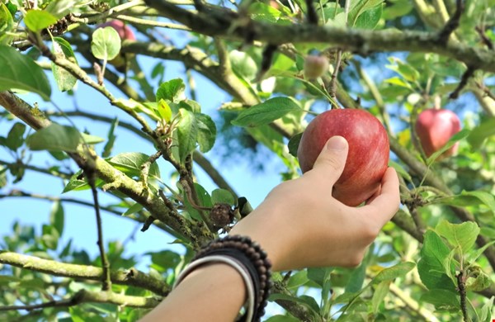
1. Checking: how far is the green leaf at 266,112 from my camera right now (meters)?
The green leaf at 266,112 appears at a camera distance of 0.991 m.
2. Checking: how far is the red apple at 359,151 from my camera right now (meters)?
The red apple at 359,151 appears at a camera distance of 0.938 m.
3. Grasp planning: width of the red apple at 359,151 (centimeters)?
To grasp the red apple at 359,151, the gripper must open about 7.8 cm.
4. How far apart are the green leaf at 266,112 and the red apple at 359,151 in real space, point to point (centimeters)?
Measured in 3D, the distance from the green leaf at 266,112 to the red apple at 359,151 is 10.0 cm.
